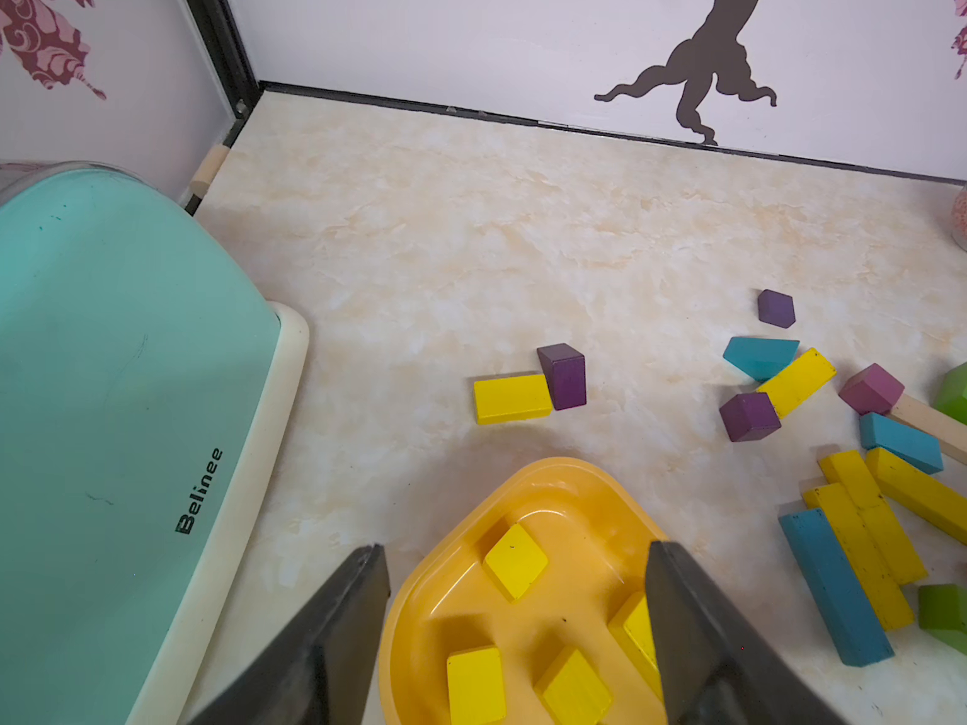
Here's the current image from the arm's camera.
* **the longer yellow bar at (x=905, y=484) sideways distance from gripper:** right 32 cm
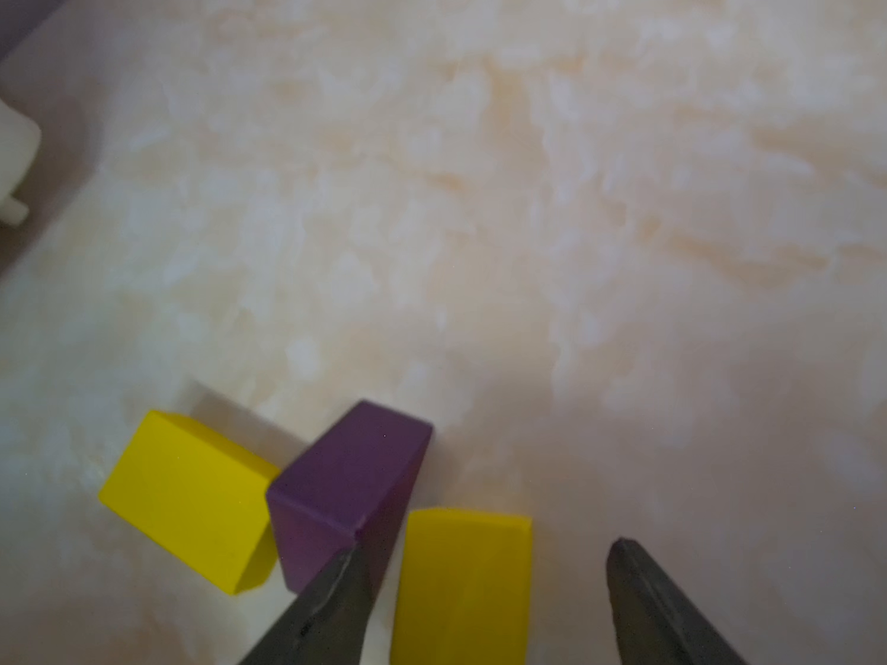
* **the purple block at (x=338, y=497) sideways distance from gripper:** left 4 cm
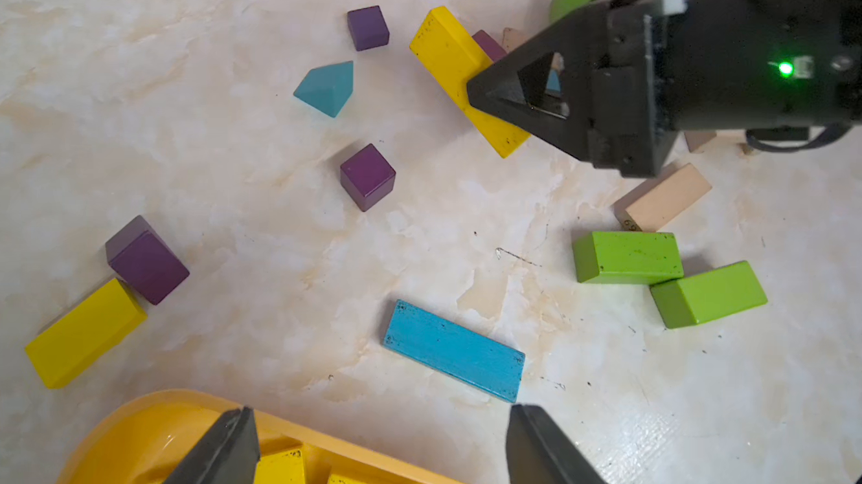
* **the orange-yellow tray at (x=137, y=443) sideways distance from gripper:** left 13 cm
